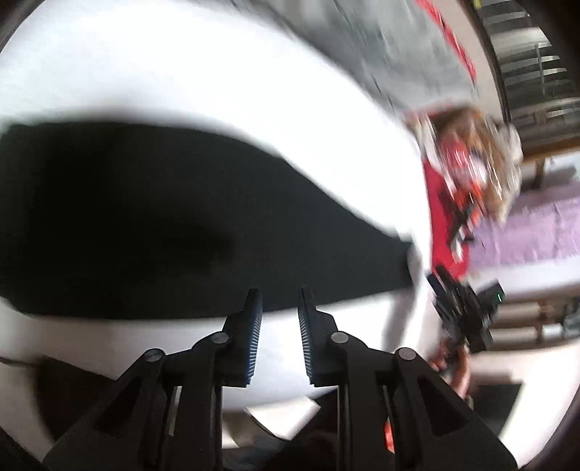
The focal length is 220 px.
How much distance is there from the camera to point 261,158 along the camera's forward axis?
0.20 metres

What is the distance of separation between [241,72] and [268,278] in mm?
223

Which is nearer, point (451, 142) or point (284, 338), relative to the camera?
point (284, 338)

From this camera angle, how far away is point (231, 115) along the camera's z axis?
184 mm

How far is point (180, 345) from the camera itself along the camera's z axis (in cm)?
13.5

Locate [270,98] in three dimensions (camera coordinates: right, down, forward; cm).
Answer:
(-1.0, -15.6, 21.5)

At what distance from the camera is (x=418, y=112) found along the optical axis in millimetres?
404

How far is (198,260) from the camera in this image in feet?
0.49

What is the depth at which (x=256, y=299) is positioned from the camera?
0.11 meters

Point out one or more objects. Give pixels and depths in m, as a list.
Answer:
- black pants [152,225]: 0.132 m

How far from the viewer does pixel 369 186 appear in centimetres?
30.8

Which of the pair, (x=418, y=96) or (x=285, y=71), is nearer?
(x=285, y=71)

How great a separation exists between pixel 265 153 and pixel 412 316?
40.2 centimetres

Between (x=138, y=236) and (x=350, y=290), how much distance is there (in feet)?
0.75

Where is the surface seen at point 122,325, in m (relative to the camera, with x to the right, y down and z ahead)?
(-0.106, 0.059, 0.115)

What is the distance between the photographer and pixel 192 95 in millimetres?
162

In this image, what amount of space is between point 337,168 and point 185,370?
26.6 cm

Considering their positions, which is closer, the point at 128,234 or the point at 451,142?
the point at 128,234
